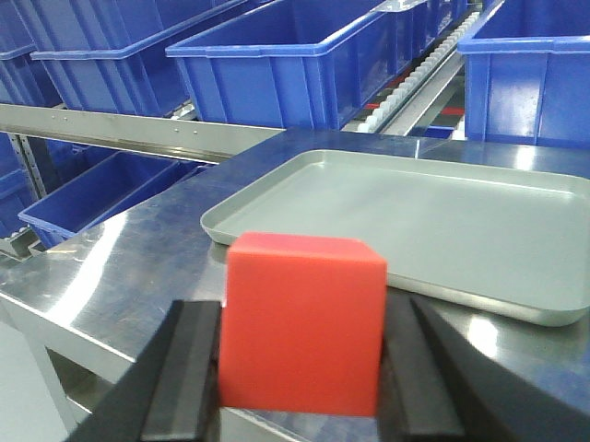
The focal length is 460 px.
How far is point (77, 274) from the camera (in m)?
0.420
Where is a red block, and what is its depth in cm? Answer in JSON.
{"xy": [301, 317], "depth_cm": 9.4}
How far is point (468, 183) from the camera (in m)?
0.490
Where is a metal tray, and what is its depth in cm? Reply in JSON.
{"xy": [480, 237], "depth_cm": 39.5}
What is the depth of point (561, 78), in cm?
53.1
